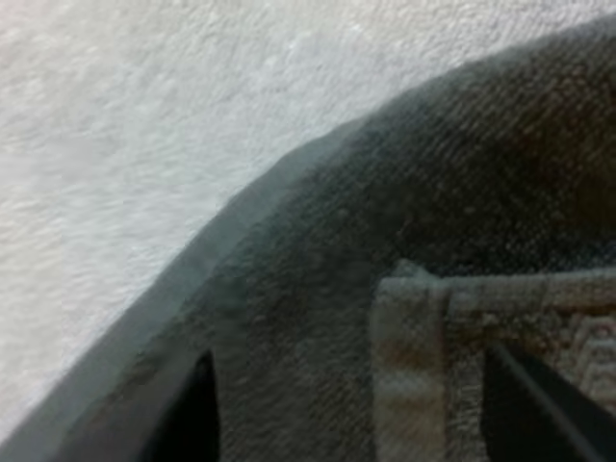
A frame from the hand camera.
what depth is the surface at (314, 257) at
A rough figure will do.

14 centimetres

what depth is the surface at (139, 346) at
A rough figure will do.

15 centimetres

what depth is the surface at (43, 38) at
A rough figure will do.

21 centimetres

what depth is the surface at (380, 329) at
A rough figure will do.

14 centimetres

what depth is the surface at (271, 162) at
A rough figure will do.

19 centimetres

